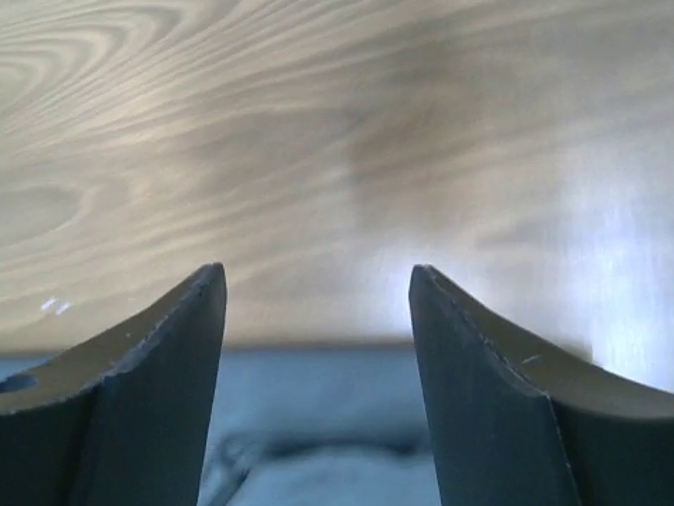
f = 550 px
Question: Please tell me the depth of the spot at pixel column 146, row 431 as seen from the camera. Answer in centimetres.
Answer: 9 centimetres, roughly.

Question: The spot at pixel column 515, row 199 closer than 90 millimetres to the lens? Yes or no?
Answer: no

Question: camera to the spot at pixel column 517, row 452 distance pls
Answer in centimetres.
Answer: Close to 8 centimetres.

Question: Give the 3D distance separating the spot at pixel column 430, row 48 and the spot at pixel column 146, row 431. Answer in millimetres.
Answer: ~185 millimetres

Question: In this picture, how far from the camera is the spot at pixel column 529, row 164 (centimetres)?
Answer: Roughly 22 centimetres.

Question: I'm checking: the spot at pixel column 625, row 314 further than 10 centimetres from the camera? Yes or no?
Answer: yes

